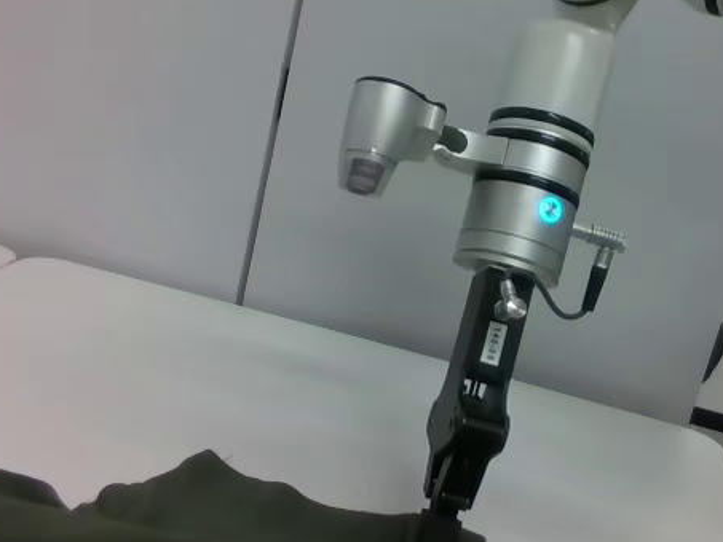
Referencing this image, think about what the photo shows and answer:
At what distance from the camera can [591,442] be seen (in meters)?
0.702

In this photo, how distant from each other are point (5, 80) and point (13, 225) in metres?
0.122

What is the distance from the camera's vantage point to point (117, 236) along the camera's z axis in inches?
32.72

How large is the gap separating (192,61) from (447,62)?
0.671 feet

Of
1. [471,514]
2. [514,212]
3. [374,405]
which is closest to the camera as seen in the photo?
[514,212]

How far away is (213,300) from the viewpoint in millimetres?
818

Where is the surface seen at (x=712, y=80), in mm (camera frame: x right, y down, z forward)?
(266, -145, 727)

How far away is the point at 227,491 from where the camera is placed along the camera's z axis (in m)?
0.524

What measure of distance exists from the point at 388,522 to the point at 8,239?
0.478 m

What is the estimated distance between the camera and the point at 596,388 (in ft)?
2.624

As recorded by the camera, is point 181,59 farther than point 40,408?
Yes

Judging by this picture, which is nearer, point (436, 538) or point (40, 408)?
point (436, 538)

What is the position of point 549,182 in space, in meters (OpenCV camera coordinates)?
(0.090, -0.042, 0.459)

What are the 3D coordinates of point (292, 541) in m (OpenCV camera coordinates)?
(-0.034, 0.134, 0.492)

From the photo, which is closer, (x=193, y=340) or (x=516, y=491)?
(x=516, y=491)

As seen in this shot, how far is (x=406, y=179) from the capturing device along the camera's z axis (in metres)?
0.782

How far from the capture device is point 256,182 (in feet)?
2.625

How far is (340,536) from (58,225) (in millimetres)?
450

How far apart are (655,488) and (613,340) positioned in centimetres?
16.3

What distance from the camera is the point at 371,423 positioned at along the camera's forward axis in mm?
653

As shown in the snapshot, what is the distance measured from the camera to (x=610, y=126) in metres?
0.747

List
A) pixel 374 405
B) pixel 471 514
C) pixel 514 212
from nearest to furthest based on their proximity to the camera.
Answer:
pixel 514 212, pixel 471 514, pixel 374 405

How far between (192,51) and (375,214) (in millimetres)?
196
